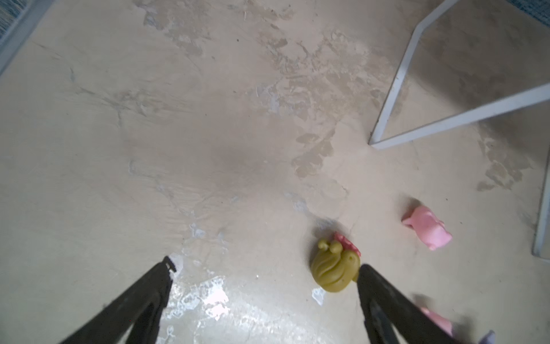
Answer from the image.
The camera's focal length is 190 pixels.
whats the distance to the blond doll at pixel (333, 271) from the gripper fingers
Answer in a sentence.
The Euclidean distance from the gripper fingertips to the blond doll at pixel (333, 271) is 120 mm.
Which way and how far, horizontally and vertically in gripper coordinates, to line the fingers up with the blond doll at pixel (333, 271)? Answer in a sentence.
To line the gripper up with the blond doll at pixel (333, 271) in its own frame, it should move 68 mm to the right and 79 mm down.
